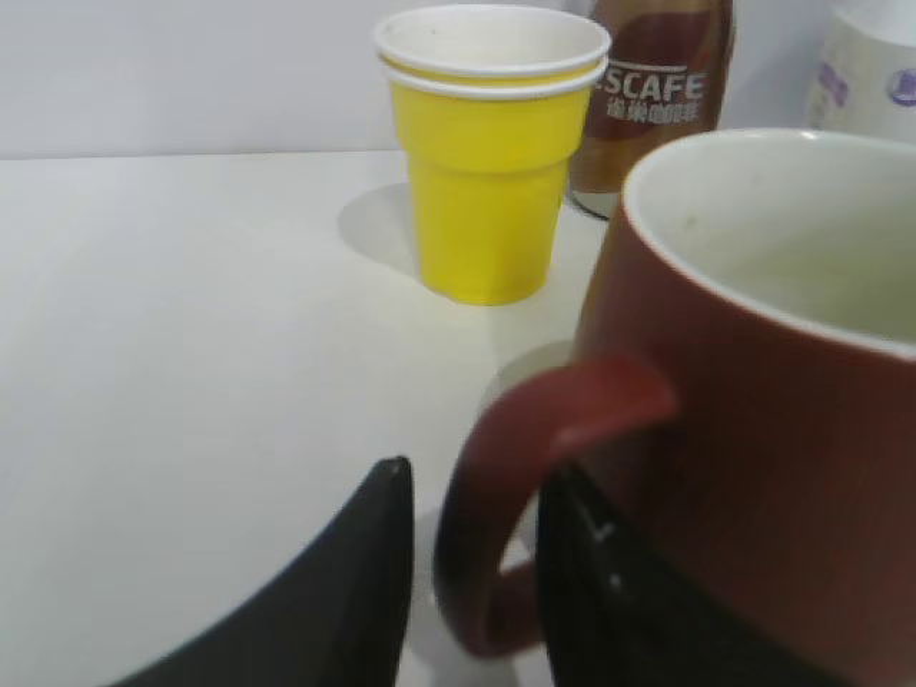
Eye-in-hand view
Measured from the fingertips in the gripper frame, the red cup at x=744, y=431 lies 3.9 cm to the right, 2.4 cm up and 0.9 cm back.
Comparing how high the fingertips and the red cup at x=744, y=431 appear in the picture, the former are lower.
